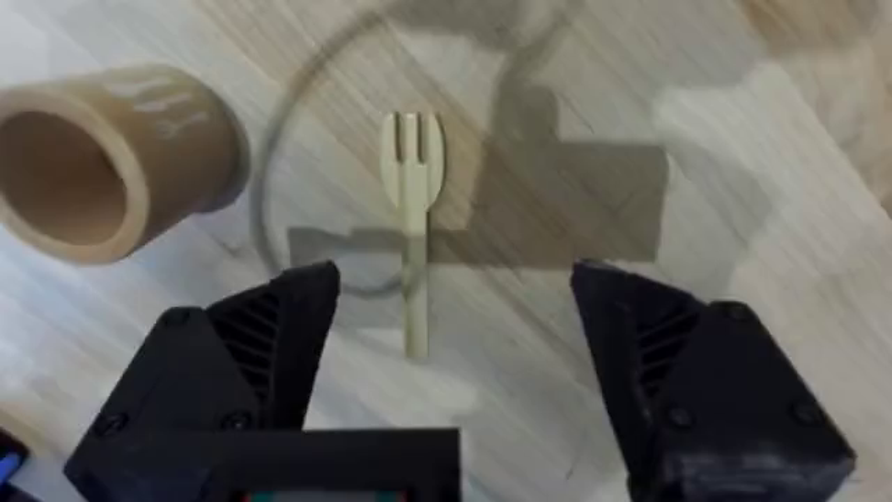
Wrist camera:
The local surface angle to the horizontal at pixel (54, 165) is 84 degrees.
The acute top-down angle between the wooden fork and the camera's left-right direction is 89 degrees.
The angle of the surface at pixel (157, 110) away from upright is 0 degrees.
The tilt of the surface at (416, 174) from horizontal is 6 degrees.
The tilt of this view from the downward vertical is 27 degrees.
